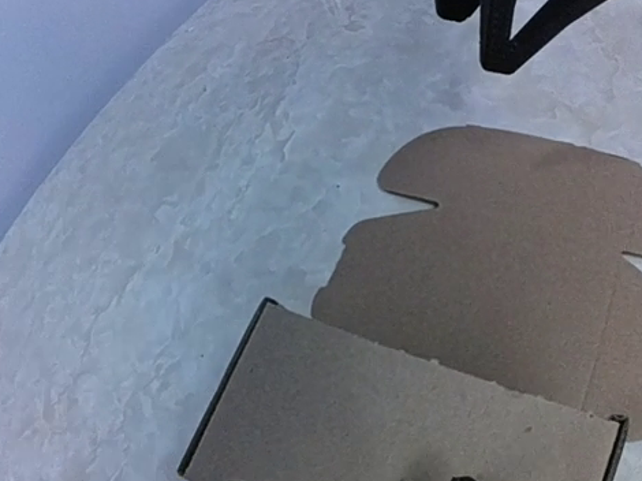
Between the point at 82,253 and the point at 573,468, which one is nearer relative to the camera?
the point at 573,468

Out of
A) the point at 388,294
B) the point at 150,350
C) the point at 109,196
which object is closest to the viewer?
the point at 388,294

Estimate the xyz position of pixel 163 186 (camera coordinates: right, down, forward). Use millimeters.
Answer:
(-122, -42, 359)

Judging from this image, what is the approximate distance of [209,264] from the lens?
0.301 metres

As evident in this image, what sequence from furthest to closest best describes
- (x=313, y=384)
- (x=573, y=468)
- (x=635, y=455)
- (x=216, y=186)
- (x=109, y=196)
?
(x=109, y=196) → (x=216, y=186) → (x=635, y=455) → (x=313, y=384) → (x=573, y=468)

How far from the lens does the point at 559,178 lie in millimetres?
246

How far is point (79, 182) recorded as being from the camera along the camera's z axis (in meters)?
0.412

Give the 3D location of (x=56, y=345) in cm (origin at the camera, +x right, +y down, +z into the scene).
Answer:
(-19.7, 7.5, 31.7)

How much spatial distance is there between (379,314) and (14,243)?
1.218 ft

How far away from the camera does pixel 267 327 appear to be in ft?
0.460

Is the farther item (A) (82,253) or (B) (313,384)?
(A) (82,253)

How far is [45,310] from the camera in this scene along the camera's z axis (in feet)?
1.116

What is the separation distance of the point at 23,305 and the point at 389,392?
0.360 meters

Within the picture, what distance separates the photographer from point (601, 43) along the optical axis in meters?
0.288

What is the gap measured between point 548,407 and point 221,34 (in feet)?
1.522

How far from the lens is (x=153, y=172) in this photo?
0.374 m

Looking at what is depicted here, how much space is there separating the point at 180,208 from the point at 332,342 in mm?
238

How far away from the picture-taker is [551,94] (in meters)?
0.278

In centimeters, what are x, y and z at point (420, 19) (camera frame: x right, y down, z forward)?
(7.9, -18.1, 36.2)

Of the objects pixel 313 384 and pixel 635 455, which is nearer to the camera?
pixel 313 384

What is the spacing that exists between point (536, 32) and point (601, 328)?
0.448 feet

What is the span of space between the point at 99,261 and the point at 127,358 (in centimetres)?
9.5

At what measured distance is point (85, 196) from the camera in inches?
15.59
